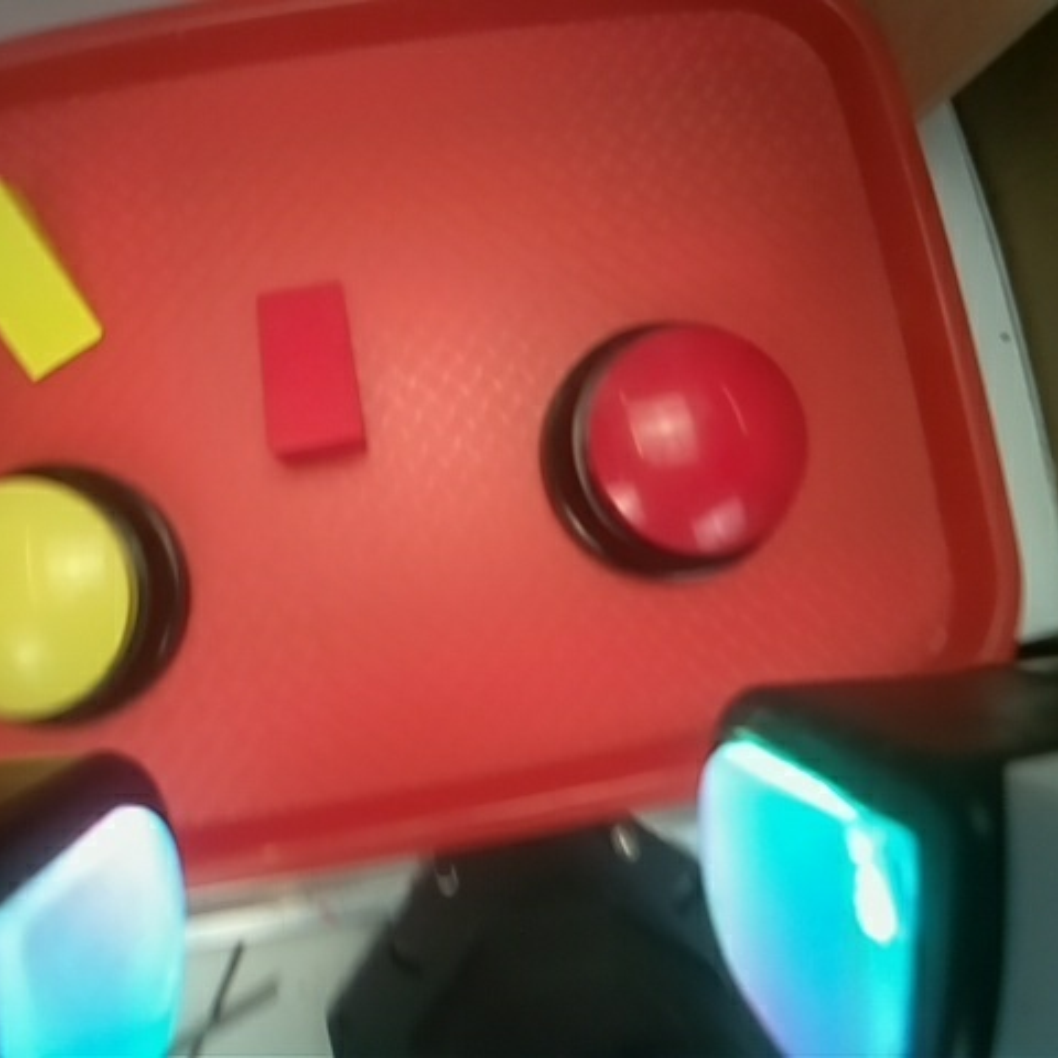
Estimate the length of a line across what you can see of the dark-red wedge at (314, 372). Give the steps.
True size: about 2.9 cm
Edges: (263, 380), (355, 367)
Apparent size = sqrt((355 - 263)^2 + (380 - 367)^2) = 93 px
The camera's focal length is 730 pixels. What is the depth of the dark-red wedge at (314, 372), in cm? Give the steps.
Depth = focal length * true size / apparent size = 730 * 2.9 / 93 = 22.8 cm
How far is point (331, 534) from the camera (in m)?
0.249
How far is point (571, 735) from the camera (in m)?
0.250
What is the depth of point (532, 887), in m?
0.231
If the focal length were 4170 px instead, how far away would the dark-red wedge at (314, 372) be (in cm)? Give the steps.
Depth = focal length * true size / apparent size = 4170 * 2.9 / 93 = 130.0 cm
